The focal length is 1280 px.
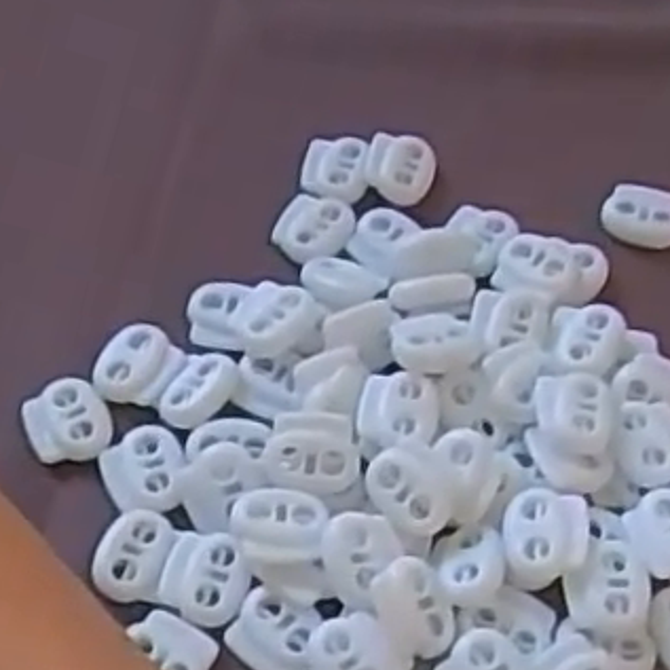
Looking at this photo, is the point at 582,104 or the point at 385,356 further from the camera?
the point at 582,104

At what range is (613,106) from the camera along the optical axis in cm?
40.6

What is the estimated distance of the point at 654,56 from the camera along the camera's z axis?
0.389 metres

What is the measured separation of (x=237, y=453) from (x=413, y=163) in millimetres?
104

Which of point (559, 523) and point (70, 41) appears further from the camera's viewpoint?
point (70, 41)

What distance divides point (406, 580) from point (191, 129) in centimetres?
34.9

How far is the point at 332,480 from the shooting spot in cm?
29.7

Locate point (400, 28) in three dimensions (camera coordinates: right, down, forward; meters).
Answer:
(0.021, -0.095, 0.402)

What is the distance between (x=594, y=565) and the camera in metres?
0.284

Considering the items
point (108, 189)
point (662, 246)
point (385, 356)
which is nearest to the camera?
point (385, 356)

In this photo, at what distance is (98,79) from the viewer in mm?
571

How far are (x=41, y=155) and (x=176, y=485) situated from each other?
355 millimetres

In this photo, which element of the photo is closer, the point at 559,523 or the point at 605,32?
the point at 559,523

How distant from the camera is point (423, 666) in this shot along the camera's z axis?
277 mm

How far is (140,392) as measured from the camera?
1.045 ft

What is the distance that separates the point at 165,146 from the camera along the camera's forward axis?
600 millimetres

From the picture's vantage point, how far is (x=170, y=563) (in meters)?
0.292

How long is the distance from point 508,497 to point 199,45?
0.977ft

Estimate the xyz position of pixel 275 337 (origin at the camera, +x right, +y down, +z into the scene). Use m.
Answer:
(-0.015, 0.001, 0.320)

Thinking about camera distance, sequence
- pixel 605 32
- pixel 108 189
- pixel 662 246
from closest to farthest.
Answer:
pixel 662 246
pixel 605 32
pixel 108 189

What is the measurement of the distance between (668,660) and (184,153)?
1.266 feet

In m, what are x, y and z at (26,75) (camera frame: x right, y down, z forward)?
(-0.136, -0.115, 0.581)

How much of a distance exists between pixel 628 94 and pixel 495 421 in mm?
144
